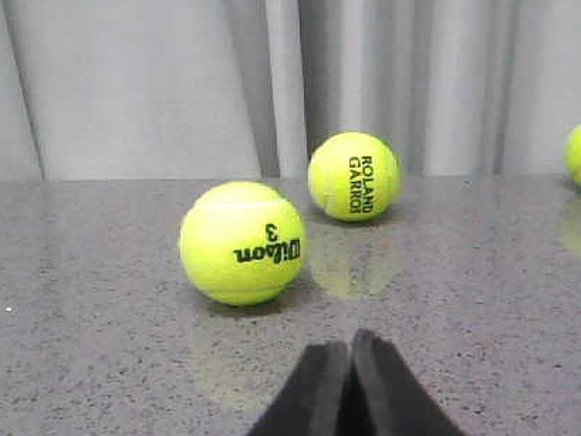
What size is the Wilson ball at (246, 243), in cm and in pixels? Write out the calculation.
Physical size ≈ 6.6 cm
Edges: (179, 243), (304, 243)
Apparent size = 304 − 179 = 125 px
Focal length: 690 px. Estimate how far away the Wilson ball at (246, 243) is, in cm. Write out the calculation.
Distance from the camera = focal length × physical size ÷ apparent size = 690 × 6.6 ÷ 125 = 36.4 cm
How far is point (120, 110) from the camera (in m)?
0.633
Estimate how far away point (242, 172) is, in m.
0.663
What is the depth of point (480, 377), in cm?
32.0
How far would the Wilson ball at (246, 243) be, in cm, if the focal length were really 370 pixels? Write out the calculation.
Distance from the camera = focal length × physical size ÷ apparent size = 370 × 6.6 ÷ 125 = 19.5 cm
